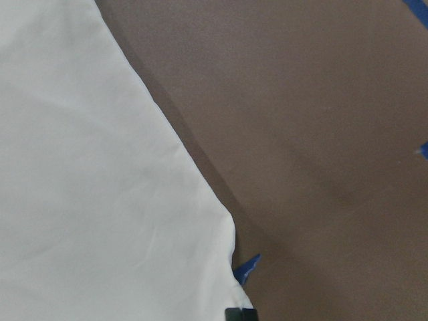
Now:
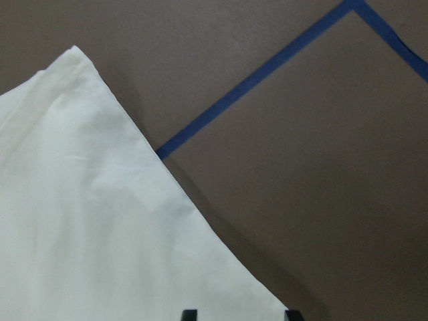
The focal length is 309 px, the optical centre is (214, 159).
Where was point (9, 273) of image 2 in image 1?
out of view
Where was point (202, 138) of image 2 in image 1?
out of view
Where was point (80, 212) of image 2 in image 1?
out of view
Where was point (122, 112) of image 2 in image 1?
out of view
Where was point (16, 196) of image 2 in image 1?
out of view
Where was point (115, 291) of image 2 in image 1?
out of view
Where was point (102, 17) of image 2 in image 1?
out of view
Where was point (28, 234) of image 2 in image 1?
out of view
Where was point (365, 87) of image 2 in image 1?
out of view
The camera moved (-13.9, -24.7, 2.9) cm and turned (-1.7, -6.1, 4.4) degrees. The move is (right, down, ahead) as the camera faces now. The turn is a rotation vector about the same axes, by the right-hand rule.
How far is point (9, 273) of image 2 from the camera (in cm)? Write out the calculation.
Match in image 1: out of view, so can't triangulate
Depth by eye ≈ 27.0 cm
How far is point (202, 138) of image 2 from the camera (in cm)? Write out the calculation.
Match in image 1: out of view, so can't triangulate
Depth by eye ≈ 24.6 cm
